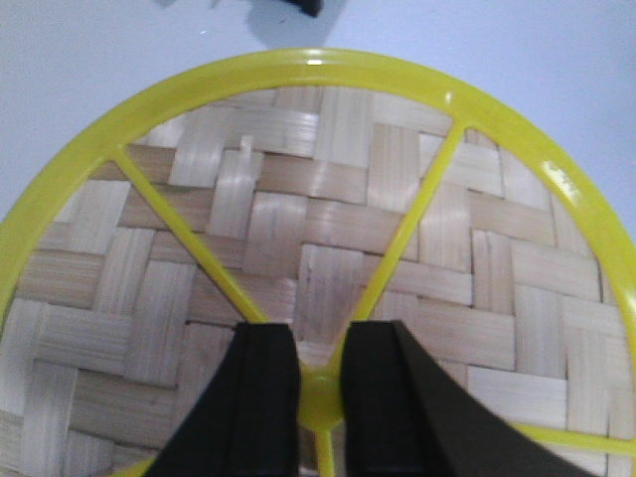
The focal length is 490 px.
1. What is the depth value of point column 284, row 355?
9.9 cm.
2. What is the depth value of point column 469, row 295?
14.8 cm.
3. What is the depth value of point column 29, row 70?
38.5 cm.
4. What is the depth value of point column 581, row 38?
40.3 cm.
5. What is the depth value of point column 354, row 371?
9.8 cm.
6. What is the depth value of point column 321, row 74?
17.0 cm.
7. Report the depth value at point column 233, row 212.
15.0 cm.
